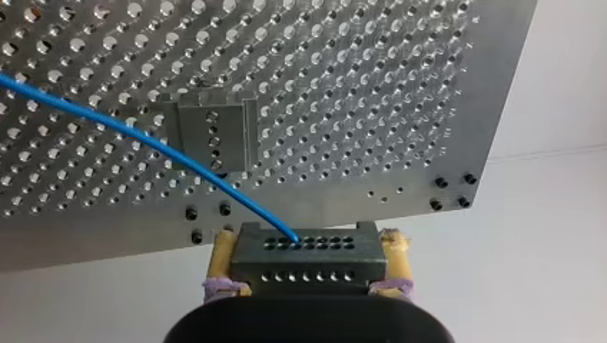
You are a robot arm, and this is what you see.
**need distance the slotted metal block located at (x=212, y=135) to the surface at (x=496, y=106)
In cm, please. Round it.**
25 cm

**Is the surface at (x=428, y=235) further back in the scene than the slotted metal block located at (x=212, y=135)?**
yes

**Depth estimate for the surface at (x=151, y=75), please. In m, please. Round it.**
0.30 m

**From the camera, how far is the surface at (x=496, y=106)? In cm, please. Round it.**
39 cm

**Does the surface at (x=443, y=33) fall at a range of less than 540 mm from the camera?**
yes

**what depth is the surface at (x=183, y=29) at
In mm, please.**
290 mm

